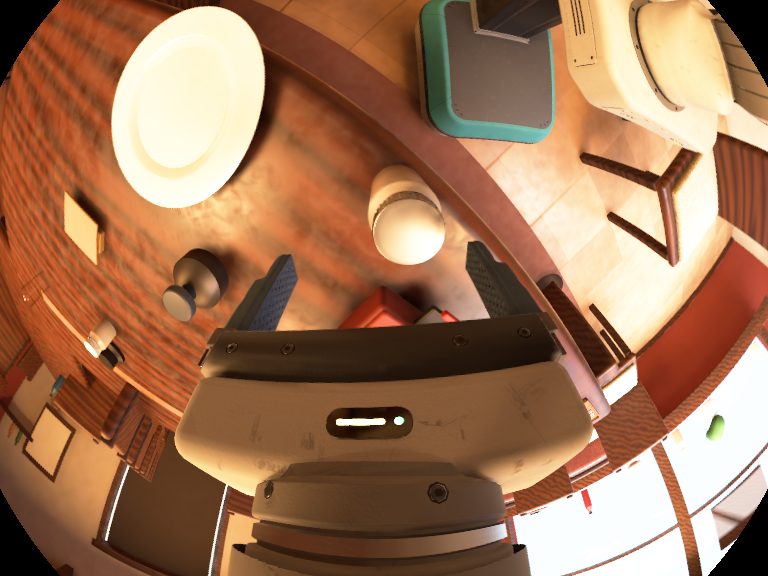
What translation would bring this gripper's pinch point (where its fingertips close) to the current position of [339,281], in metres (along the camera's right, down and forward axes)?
(-0.055, 0.009, 0.173)

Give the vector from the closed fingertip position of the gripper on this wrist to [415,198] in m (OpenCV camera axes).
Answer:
(0.022, -0.036, -0.013)

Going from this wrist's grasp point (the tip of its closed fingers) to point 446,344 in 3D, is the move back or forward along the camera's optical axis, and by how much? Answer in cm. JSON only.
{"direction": "back", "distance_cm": 9.3}

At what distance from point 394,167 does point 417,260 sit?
0.384ft

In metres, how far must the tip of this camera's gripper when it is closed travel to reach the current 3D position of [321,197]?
0.154

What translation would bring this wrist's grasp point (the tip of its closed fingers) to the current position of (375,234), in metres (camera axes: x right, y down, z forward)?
(-0.003, -0.016, 0.000)

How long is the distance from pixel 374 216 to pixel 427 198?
0.036 metres

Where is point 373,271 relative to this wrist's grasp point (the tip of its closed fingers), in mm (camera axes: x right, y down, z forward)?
(-10, -3, 166)

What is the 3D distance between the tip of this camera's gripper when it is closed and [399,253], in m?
0.016

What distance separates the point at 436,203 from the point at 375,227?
0.053 metres

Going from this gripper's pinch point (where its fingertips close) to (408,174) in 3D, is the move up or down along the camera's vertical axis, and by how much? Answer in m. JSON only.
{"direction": "up", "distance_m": 0.076}

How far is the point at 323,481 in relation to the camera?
35mm

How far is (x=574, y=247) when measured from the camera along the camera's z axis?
3.712ft

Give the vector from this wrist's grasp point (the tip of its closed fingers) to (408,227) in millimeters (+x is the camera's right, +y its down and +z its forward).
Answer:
(18, -20, -2)

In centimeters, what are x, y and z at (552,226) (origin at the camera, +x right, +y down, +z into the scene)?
(82.5, -30.1, 107.1)

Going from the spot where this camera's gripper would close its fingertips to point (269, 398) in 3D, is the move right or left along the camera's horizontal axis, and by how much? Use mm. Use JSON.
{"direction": "left", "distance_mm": 26}

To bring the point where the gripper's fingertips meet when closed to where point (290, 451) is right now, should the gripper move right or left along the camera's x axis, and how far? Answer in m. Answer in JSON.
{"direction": "left", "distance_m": 0.017}

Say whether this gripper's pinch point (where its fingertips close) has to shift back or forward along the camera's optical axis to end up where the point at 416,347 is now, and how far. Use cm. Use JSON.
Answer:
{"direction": "back", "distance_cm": 9.3}

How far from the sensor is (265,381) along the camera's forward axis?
64mm

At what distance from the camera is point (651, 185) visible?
503mm
